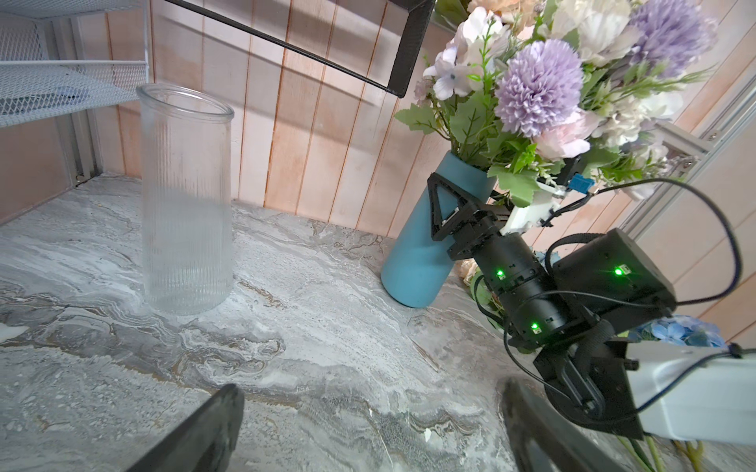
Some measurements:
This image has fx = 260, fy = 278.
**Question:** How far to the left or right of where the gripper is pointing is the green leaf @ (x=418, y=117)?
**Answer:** 74 millimeters right.

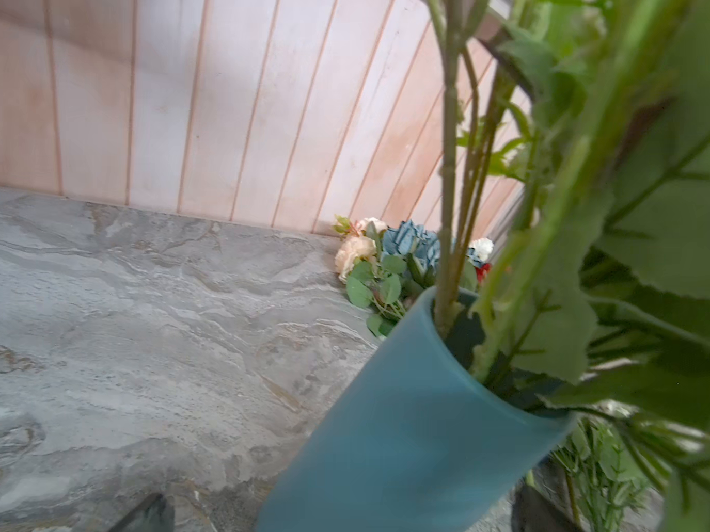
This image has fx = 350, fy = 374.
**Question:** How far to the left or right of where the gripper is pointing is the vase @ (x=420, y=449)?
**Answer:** 31 millimeters right.

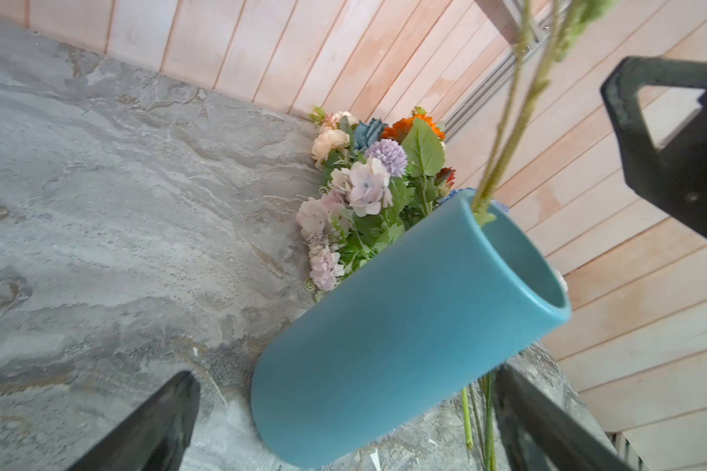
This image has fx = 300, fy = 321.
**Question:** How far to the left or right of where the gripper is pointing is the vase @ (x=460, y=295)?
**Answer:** 52 millimeters right.

